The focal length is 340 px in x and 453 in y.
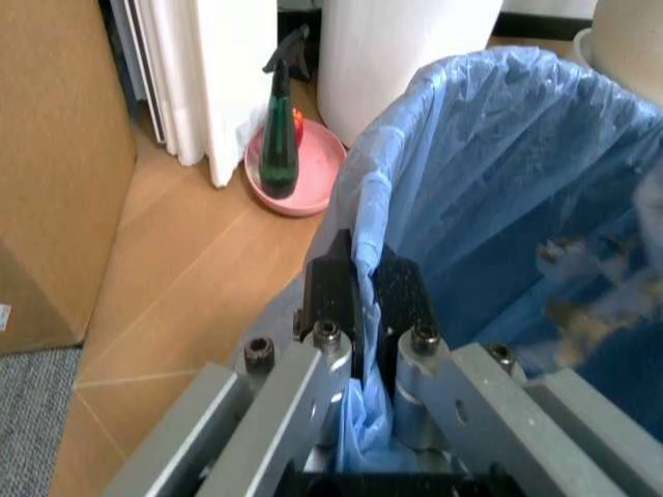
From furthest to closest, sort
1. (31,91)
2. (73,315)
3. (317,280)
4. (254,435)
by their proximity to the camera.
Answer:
(73,315)
(31,91)
(317,280)
(254,435)

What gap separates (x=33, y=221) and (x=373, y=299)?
444 mm

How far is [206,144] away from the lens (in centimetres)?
64.3

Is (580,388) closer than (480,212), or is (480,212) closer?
(580,388)

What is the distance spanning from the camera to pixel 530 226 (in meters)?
0.21

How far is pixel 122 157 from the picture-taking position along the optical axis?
58.7 centimetres

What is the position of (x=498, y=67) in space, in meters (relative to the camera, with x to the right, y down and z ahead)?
(0.077, -0.062, 0.154)

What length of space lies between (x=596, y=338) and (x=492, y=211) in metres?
0.10

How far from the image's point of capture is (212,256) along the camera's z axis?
57.6 centimetres

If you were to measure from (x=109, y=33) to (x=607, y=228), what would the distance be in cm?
76.2

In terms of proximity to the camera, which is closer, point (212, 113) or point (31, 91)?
point (31, 91)

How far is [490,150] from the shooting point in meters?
0.18

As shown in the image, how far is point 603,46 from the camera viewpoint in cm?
89.7

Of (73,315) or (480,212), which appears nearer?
(480,212)

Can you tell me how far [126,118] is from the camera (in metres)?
0.60

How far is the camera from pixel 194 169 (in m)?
0.66

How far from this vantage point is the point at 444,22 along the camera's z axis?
561mm

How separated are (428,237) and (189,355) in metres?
0.40

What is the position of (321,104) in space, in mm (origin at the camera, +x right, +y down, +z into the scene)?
(-18, -254, 784)

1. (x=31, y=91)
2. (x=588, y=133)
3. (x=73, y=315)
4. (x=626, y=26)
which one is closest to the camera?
(x=588, y=133)

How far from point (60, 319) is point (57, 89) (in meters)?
0.22

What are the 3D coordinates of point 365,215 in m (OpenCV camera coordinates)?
(0.011, -0.008, 0.104)
